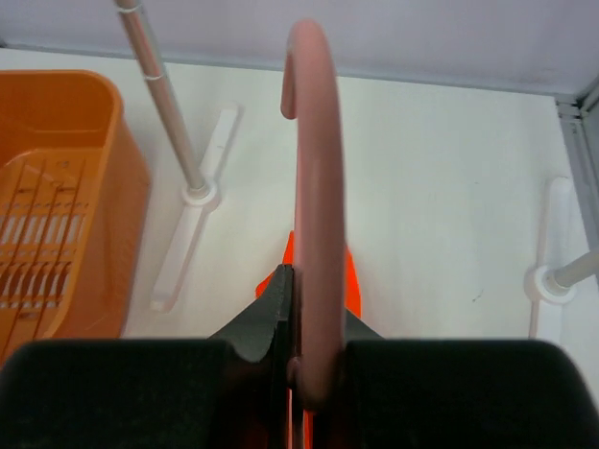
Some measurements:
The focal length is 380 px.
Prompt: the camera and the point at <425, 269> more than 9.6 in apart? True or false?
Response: True

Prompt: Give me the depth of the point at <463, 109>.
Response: Roughly 67.6 cm

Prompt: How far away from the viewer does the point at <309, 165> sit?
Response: Roughly 6.3 cm

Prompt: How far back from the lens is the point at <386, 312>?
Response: Roughly 51.3 cm

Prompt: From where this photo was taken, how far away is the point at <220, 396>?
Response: Roughly 3.1 cm

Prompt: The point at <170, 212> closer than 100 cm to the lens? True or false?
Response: True

